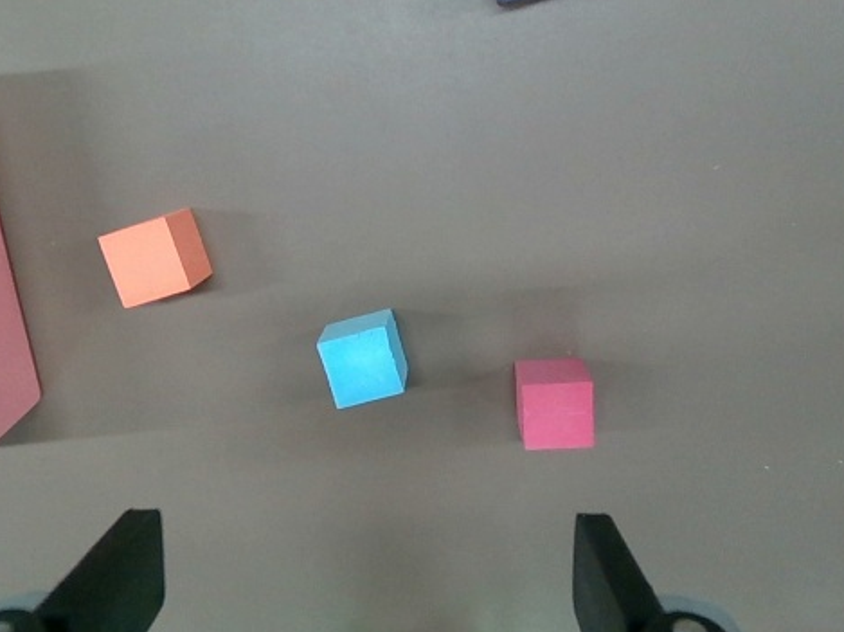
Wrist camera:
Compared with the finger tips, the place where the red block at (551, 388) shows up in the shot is higher.
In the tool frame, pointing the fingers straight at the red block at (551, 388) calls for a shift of 121 millimeters to the right and 74 millimeters down.
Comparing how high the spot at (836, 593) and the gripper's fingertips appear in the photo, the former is lower.
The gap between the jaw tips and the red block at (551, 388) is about 429 millimeters.
